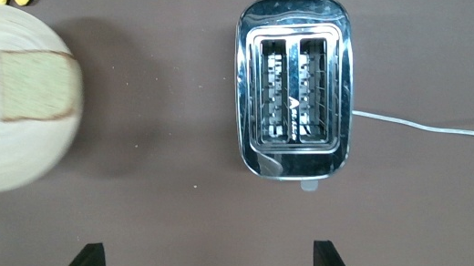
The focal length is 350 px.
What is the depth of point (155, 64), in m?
0.673
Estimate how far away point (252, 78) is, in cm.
47.7
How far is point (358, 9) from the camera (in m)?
0.618
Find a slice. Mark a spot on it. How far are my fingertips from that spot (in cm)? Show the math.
Where the fingertips would meet: pixel (209, 248), depth ≈ 16.4 cm
Slice: pixel (39, 81), depth ≈ 56.3 cm
Ahead = object depth − fingertip depth = 56.3 − 16.4 = 39.9 cm
Right of the fingertips ≈ -29.9 cm
Down from the fingertips ≈ -12.1 cm
Distance = √(ahead² + right² + down²) = √(39.9² + (-29.9)² + (-12.1)²) = 51.3 cm
